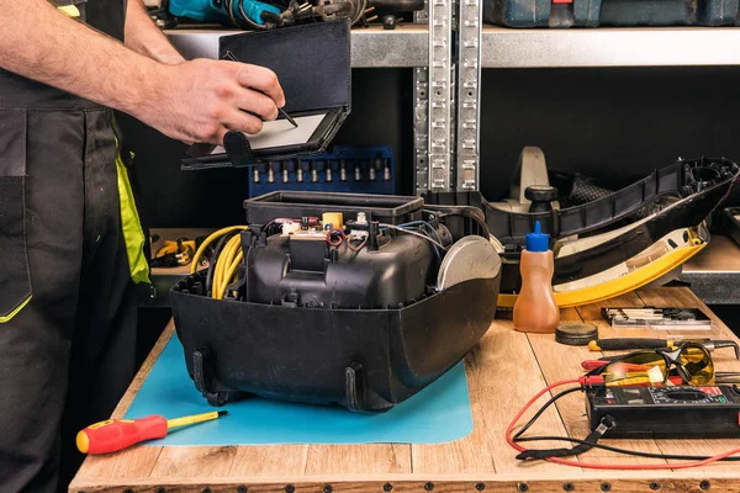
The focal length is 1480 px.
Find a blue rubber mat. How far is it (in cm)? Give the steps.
Position in the image: (301, 419)
Edges: (131, 407), (471, 422)
Span in pixels = sqrt((471 - 131)^2 + (422 - 407)^2) = 340 px
Actual span ≈ 38.0 cm
Distance = focal length * actual span / span in pixels = 1480 * 38.0 / 340 = 165.4 cm
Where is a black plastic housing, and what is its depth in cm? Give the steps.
Position in the image: (329, 346)
Edges: (186, 351), (485, 332)
Span in pixels = sqrt((485 - 186)^2 + (351 - 332)^2) = 300 px
Actual span ≈ 32.7 cm
Distance = focal length * actual span / span in pixels = 1480 * 32.7 / 300 = 161.3 cm
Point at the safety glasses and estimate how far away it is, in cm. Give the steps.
Position in the image: (660, 367)
Edges: (588, 372), (713, 362)
Span in pixels = sqrt((713 - 588)^2 + (372 - 362)^2) = 125 px
Actual span ≈ 14.4 cm
Distance = focal length * actual span / span in pixels = 1480 * 14.4 / 125 = 170.5 cm
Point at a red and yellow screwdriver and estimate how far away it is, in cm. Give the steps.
Position in the image: (133, 431)
Edges: (77, 443), (227, 412)
Span in pixels = sqrt((227 - 77)^2 + (443 - 412)^2) = 153 px
Actual span ≈ 16.4 cm
Distance = focal length * actual span / span in pixels = 1480 * 16.4 / 153 = 158.6 cm
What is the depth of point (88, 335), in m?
2.06
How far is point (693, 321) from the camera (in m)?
1.93
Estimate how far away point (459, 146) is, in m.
2.18
